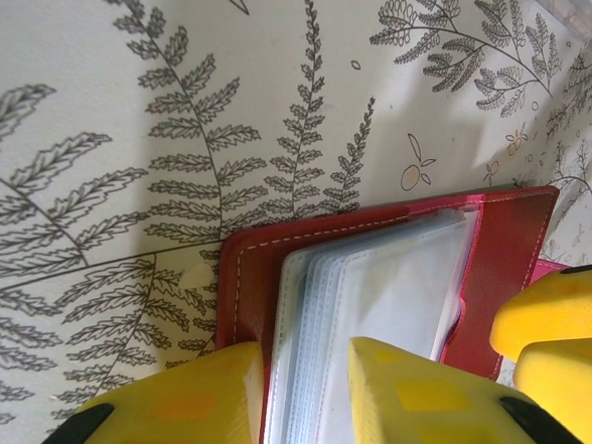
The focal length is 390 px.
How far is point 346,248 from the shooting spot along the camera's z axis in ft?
0.300

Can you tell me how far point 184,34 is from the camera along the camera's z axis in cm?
6.2

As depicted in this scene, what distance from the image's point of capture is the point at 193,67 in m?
0.065

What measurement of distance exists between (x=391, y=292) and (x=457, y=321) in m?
0.068

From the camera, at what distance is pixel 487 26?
11.2 centimetres

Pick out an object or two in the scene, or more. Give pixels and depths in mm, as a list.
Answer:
- card holder (247, 275): 84 mm

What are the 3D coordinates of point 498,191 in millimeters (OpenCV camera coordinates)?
(75, -11, 144)

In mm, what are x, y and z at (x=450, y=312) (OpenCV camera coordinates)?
(59, 34, 149)

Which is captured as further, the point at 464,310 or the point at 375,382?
the point at 464,310

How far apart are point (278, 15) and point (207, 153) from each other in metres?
0.028

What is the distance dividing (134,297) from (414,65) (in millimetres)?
85

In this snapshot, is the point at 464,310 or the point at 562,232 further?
the point at 562,232

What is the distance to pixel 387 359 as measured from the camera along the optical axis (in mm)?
79

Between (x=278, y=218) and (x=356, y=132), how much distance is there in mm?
29

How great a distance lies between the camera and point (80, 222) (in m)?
0.063

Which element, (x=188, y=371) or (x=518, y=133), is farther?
(x=518, y=133)

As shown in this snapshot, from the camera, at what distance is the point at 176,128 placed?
0.220 ft

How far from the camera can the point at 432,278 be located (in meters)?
0.118
